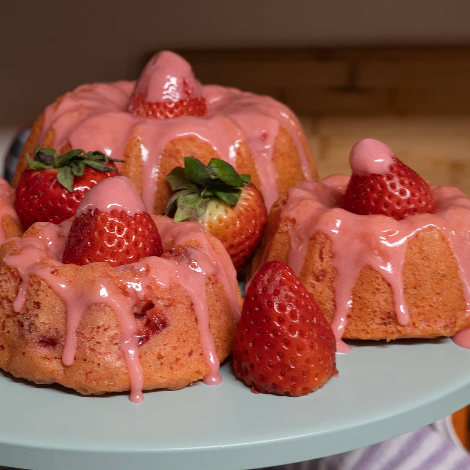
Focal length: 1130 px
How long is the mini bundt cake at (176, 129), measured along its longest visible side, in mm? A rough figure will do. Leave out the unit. 107
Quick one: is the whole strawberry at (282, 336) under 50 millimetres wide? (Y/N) Y
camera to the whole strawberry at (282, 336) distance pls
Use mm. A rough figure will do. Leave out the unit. 361
